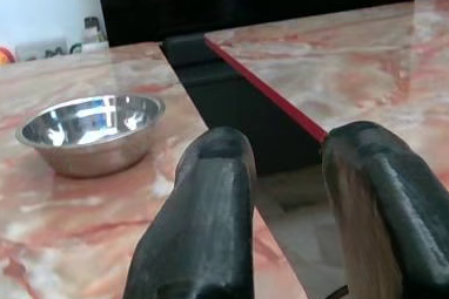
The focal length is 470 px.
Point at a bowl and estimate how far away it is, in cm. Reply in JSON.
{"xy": [92, 130], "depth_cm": 47.8}
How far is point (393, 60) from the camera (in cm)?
62.9
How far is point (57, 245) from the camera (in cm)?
32.1
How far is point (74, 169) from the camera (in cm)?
40.2
